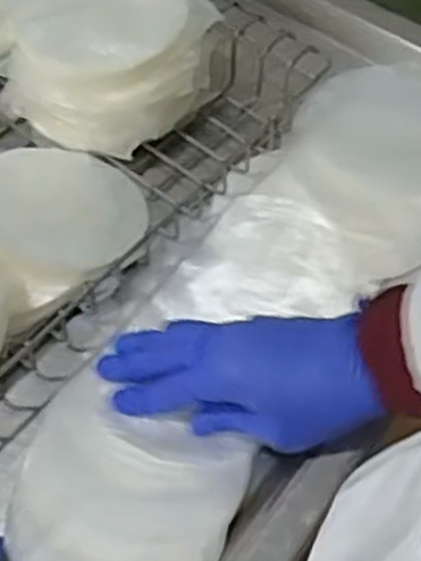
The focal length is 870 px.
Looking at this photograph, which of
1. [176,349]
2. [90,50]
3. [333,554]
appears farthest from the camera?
[90,50]

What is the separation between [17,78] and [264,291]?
9.37 inches

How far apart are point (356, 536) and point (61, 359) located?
0.28 m

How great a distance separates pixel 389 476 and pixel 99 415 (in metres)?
0.24

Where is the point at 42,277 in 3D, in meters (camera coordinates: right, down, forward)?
(-0.107, -0.002, 0.553)

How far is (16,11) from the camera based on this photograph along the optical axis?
62.0 centimetres

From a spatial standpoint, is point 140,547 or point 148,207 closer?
point 140,547

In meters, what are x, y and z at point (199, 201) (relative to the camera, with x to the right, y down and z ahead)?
(-0.008, -0.056, 0.610)

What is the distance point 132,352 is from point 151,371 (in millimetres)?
30

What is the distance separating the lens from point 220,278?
574 mm

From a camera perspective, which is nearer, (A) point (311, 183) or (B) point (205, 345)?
(B) point (205, 345)

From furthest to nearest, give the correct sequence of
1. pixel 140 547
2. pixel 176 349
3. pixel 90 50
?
1. pixel 90 50
2. pixel 176 349
3. pixel 140 547

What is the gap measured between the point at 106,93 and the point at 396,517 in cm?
38.5

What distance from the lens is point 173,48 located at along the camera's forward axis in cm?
59.4

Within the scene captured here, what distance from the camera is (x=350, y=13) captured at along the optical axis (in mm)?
694

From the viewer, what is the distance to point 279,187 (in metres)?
0.60

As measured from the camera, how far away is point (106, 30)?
23.68 inches

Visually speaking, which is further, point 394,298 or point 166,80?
point 166,80

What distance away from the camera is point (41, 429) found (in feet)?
1.75

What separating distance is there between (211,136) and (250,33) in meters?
0.08

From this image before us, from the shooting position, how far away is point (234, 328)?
20.81 inches

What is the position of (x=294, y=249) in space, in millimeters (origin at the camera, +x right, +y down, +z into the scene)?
(56, -21, 577)

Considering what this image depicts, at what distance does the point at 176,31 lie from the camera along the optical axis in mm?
593
